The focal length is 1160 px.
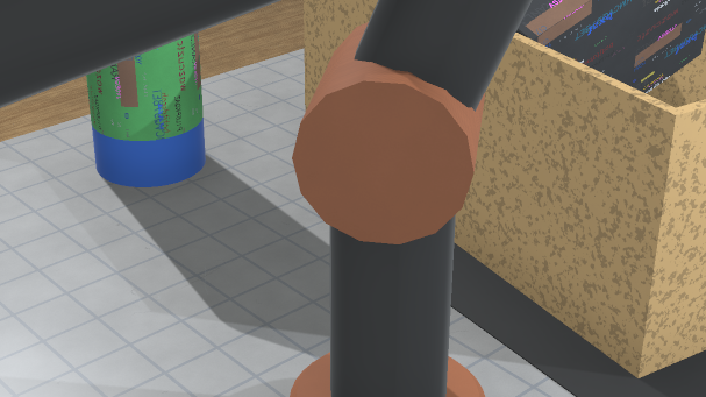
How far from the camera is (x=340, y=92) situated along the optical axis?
1.632 ft

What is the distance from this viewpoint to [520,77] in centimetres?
71.7

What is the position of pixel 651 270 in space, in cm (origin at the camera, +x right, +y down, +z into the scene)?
(16.8, 4.1, 65.8)

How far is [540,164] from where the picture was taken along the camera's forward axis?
72.2 cm

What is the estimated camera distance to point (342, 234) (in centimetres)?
55.5

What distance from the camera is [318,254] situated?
2.680 ft

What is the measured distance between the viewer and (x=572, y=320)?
28.86 inches

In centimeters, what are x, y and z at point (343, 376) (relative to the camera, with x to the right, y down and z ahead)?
(-0.5, 9.0, 59.3)

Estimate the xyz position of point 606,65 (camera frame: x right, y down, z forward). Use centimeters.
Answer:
(18.4, -9.6, 84.3)

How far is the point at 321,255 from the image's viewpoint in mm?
815

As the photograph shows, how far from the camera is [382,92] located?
1.622 ft

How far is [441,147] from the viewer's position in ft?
1.647
